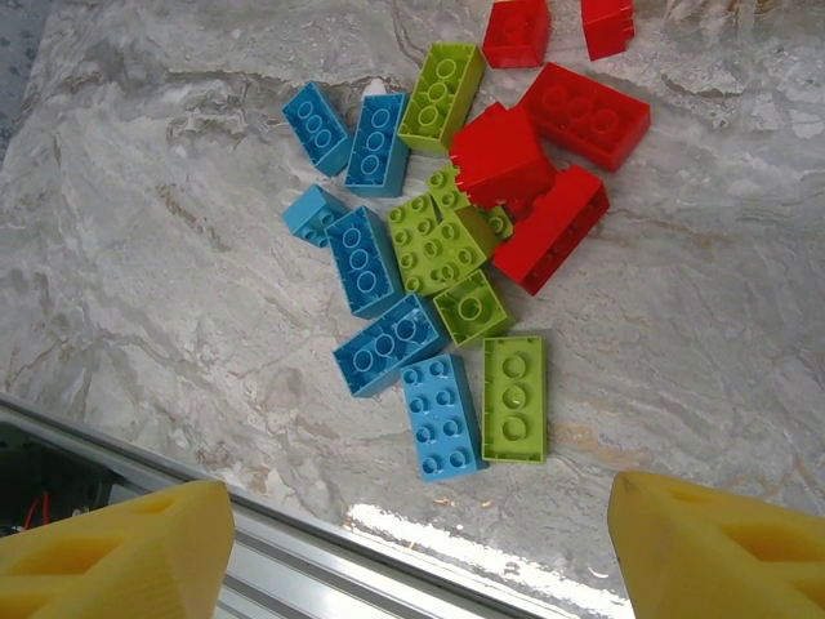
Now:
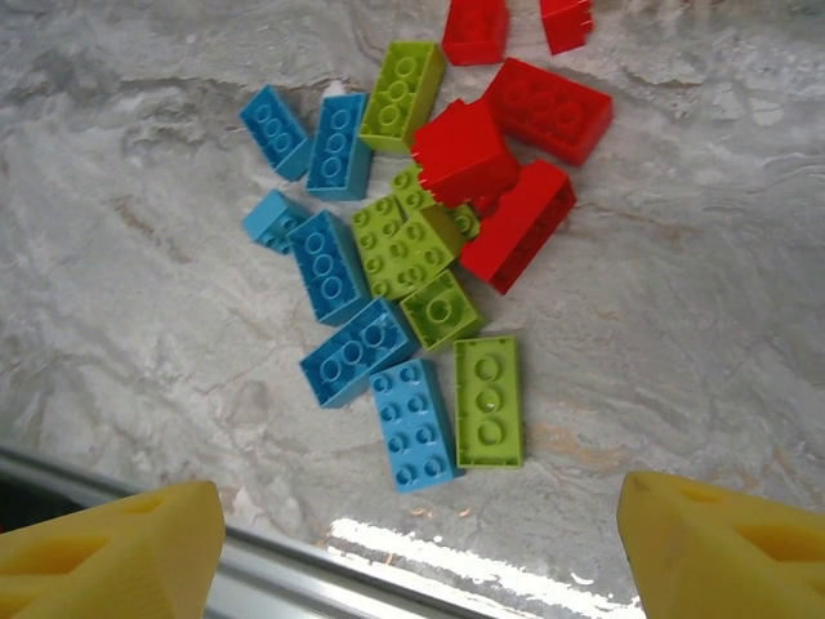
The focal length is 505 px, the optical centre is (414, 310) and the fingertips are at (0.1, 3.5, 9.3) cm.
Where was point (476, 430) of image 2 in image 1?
[501, 425]
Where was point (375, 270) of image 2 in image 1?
[409, 266]
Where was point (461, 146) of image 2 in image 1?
[498, 150]
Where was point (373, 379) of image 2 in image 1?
[403, 372]
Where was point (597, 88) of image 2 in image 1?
[635, 95]
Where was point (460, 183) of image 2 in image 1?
[496, 186]
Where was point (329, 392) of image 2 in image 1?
[360, 382]
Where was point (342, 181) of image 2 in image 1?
[380, 178]
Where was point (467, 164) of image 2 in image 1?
[504, 168]
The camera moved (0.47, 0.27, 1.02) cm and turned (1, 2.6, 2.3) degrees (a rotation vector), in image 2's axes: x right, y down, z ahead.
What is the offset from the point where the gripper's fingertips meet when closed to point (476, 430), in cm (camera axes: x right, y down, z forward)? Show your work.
In image 1: (501, 425)
Lens distortion: small
With the camera's turn undone = (501, 425) rotated by (-1, -2.6, -2.3) degrees = (483, 430)
Shift in x = 483 - 476 = 7 px, too small to triangulate
Depth ≈ 25.0 cm
Right of the camera = (x - centre x) × depth / focal length = (476 - 414) × 25.0 / 505 = 3.1 cm
Down from the camera = (y - centre y) × depth / focal length = (430 - 310) × 25.0 / 505 = 5.9 cm
From the fingertips = (right, down, depth) - fingertips = (3.1, 5.9, 25.0) - (0.1, 3.5, 9.3) = (3.0, 2.4, 15.7) cm
Would closing now pinch that exact spot? no
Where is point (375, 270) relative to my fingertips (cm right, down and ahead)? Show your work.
In image 1: (409, 266)
Lens distortion: small
With the camera's turn undone = (409, 266) rotated by (-1, -2.6, -2.3) degrees = (384, 276)
Shift in x = 384 - 375 = 9 px, too small to triangulate
Depth ≈ 28.7 cm
Right of the camera = (x - centre x) × depth / focal length = (375 - 414) × 28.7 / 505 = -2.2 cm
Down from the camera = (y - centre y) × depth / focal length = (270 - 310) × 28.7 / 505 = -2.3 cm
From the fingertips = (right, down, depth) - fingertips = (-2.2, -2.3, 28.7) - (0.1, 3.5, 9.3) = (-2.3, -5.8, 19.4) cm
Would closing now pinch that exact spot? no
